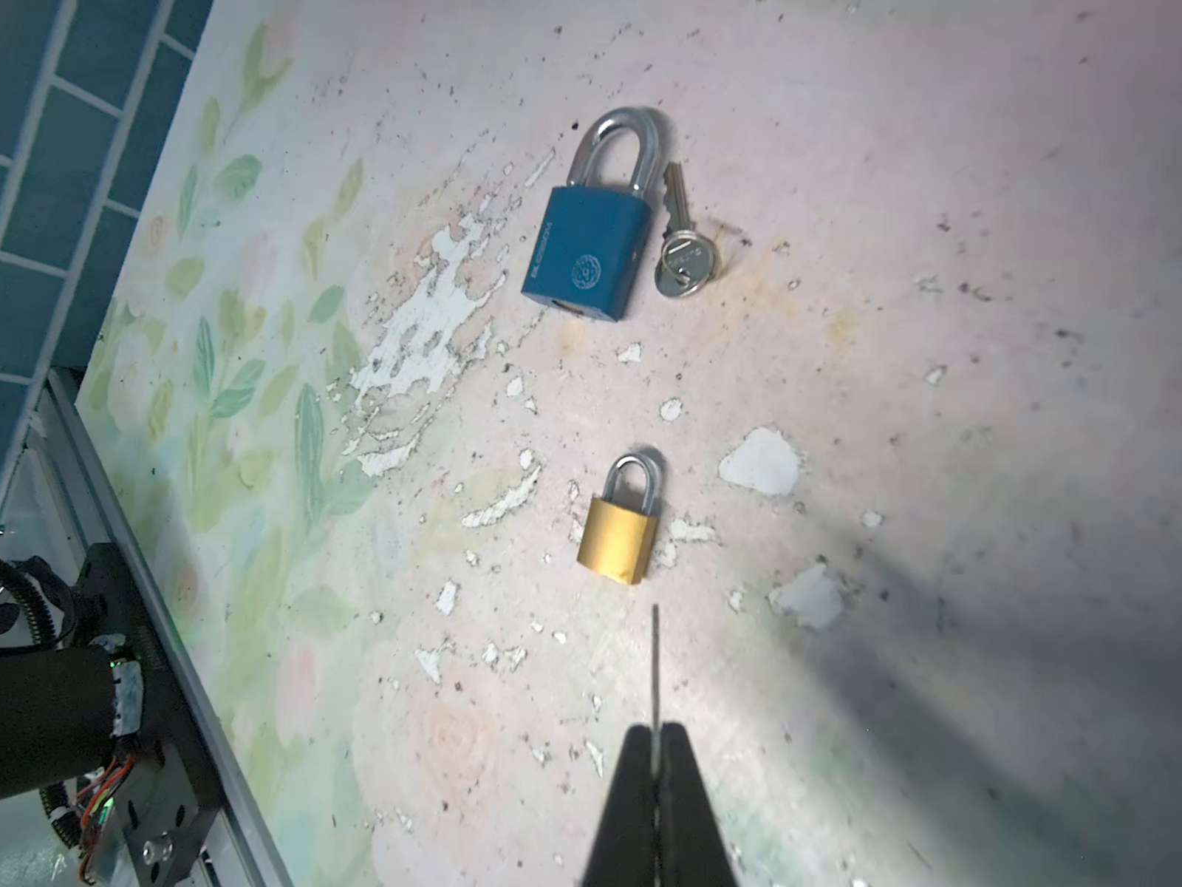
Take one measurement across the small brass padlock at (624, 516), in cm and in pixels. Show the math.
Physical size ≈ 2.1 cm
Edge pixels: (589, 507), (657, 525)
Apparent size = sqrt((657 - 589)^2 + (525 - 507)^2) = 70 px
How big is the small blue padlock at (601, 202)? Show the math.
Physical size ≈ 7.0 cm
Edge pixels: (569, 311), (629, 108)
Apparent size = sqrt((629 - 569)^2 + (311 - 108)^2) = 212 px
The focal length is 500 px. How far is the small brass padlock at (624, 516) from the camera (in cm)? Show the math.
Depth = focal length * physical size / apparent size = 500 * 2.1 / 70 = 15.0 cm
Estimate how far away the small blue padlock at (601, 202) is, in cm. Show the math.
Depth = focal length * physical size / apparent size = 500 * 7.0 / 212 = 16.5 cm
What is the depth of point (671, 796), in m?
0.07
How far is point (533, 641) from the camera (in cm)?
16.8
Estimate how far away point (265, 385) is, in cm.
26.1
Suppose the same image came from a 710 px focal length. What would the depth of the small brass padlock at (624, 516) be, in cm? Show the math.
Depth = focal length * physical size / apparent size = 710 * 2.1 / 70 = 21.3 cm
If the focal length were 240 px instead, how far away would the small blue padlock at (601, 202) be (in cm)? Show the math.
Depth = focal length * physical size / apparent size = 240 * 7.0 / 212 = 7.9 cm
